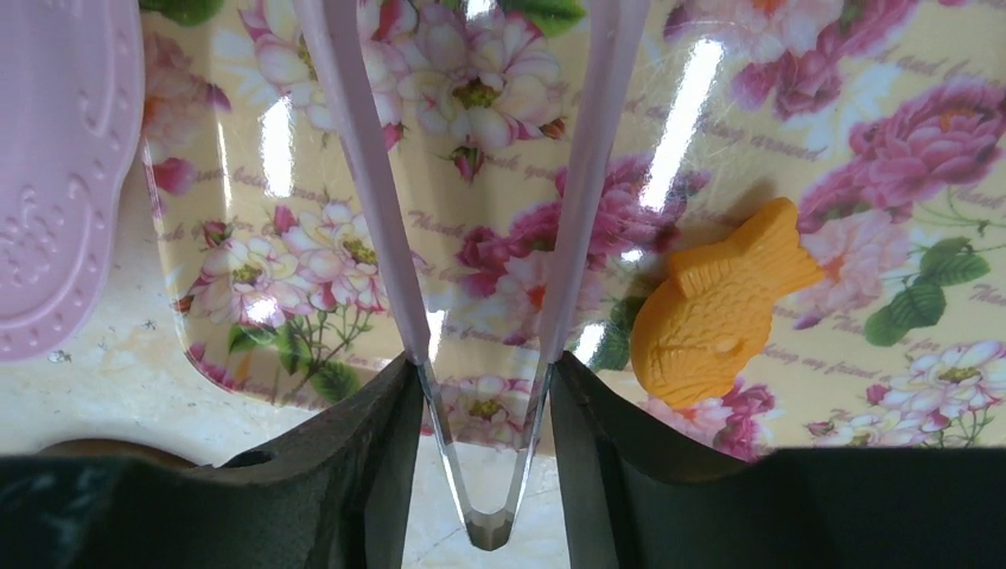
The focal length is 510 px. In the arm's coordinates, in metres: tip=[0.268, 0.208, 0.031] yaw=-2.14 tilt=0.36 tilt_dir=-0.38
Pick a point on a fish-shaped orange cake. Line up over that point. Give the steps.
Fish-shaped orange cake: at (704, 320)
Going straight down, the gripper lands at: (493, 332)
Offset right in the picture ≈ 0.055 m
Offset up in the picture ≈ 0.020 m
Picture right, in the arm's axes = (cos(yaw), sin(yaw)) = (cos(-2.14), sin(-2.14)) = (-0.539, -0.842)
Picture up, in the arm's axes = (-sin(yaw), cos(yaw)) = (0.842, -0.539)
Move = offset right × picture right + offset up × picture up = 0.055 × (-0.539, -0.842) + 0.020 × (0.842, -0.539) = (-0.013, -0.057) m
Goal = tip + move = (0.268, 0.208) + (-0.013, -0.057) = (0.255, 0.151) m
Distance to move = √((-0.013)² + (-0.057)²) = 0.058 m
Lined up to begin with (within 0.02 m)? 0.058 ≥ 0.02, so no
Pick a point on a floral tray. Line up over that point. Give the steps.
Floral tray: at (812, 101)
Going straight down, the gripper lands at: (493, 332)
Offset right in the picture ≈ 0.073 m
Offset up in the picture ≈ 0.072 m
Picture right, in the arm's axes = (cos(yaw), sin(yaw)) = (cos(-2.14), sin(-2.14)) = (-0.539, -0.842)
Picture up, in the arm's axes = (-sin(yaw), cos(yaw)) = (0.842, -0.539)
Move = offset right × picture right + offset up × picture up = 0.073 × (-0.539, -0.842) + 0.072 × (0.842, -0.539) = (0.021, -0.100) m
Goal = tip + move = (0.268, 0.208) + (0.021, -0.100) = (0.289, 0.108) m
Distance to move = √(0.021² + (-0.100)²) = 0.102 m
Lined up to begin with (within 0.02 m)? 0.102 ≥ 0.02, so no
